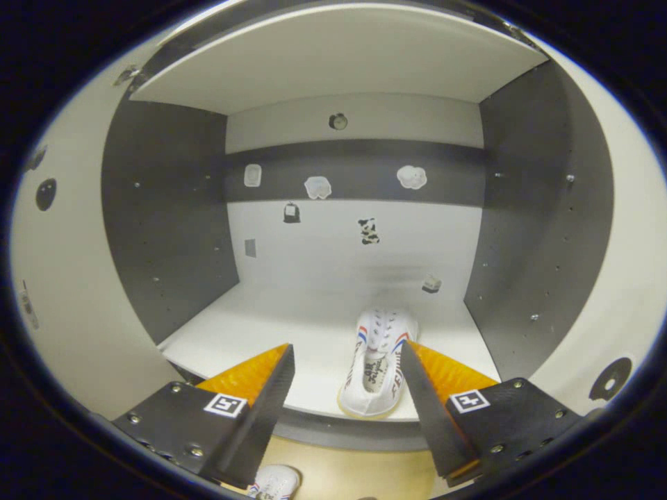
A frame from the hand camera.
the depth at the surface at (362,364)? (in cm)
18.8 cm
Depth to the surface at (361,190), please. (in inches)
13.8 in
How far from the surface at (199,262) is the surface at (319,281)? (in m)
0.230 m
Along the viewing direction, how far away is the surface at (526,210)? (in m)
0.179 m
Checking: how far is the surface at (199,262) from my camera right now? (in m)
0.344 m
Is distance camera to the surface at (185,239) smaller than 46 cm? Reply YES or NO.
YES
